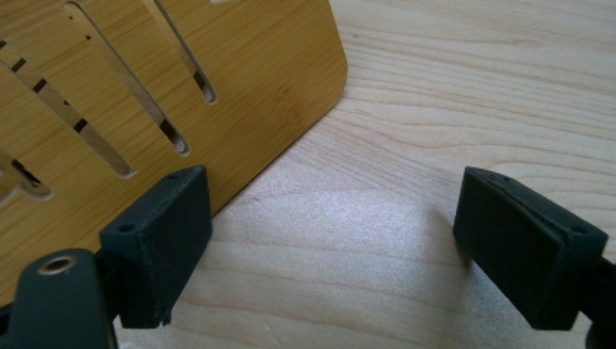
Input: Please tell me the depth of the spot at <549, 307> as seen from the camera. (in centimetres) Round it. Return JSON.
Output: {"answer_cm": 6}
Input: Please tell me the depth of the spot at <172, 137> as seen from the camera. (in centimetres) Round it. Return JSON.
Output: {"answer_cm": 9}
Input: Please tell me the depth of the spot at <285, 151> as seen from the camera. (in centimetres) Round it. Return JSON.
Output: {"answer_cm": 11}
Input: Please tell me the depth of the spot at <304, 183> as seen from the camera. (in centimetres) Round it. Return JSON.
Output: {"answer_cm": 11}
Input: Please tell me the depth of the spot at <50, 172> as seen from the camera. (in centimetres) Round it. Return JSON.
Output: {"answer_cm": 7}
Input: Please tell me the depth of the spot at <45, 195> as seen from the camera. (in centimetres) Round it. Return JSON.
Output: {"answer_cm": 7}
